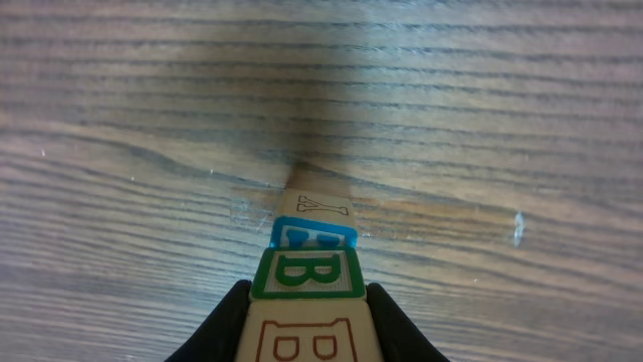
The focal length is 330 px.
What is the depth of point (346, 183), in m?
0.140
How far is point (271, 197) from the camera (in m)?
0.142
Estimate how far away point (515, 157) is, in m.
0.137
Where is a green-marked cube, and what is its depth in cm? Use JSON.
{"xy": [299, 273], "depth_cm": 9.0}
